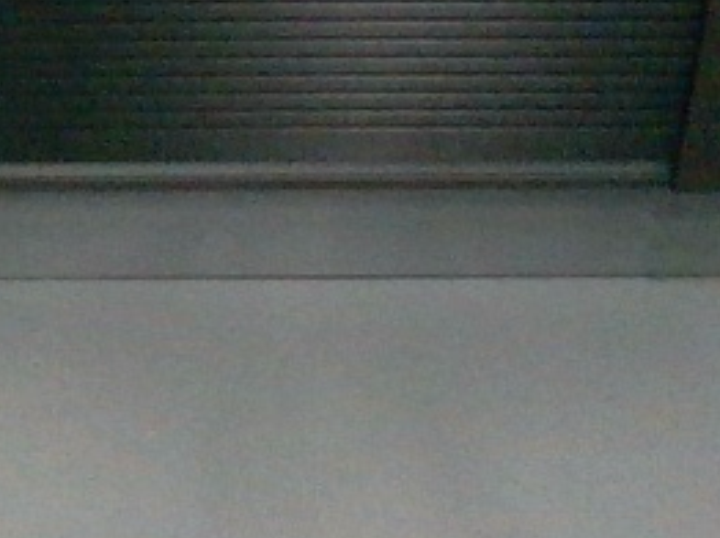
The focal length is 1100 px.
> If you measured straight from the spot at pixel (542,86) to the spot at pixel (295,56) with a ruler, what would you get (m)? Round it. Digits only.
0.31
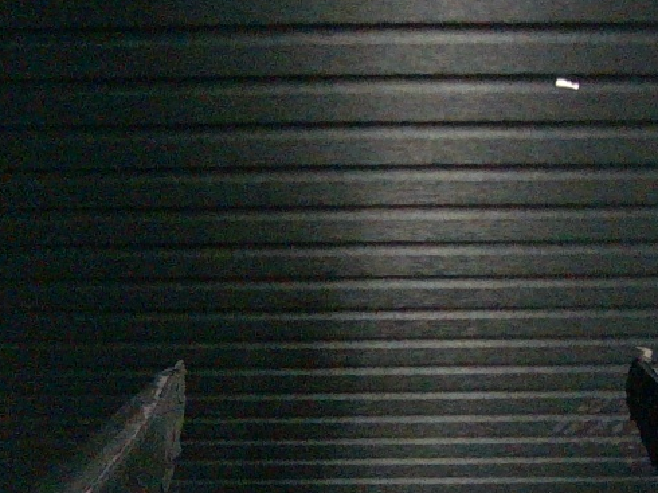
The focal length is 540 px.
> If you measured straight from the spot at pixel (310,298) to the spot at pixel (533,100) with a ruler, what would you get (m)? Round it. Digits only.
0.16
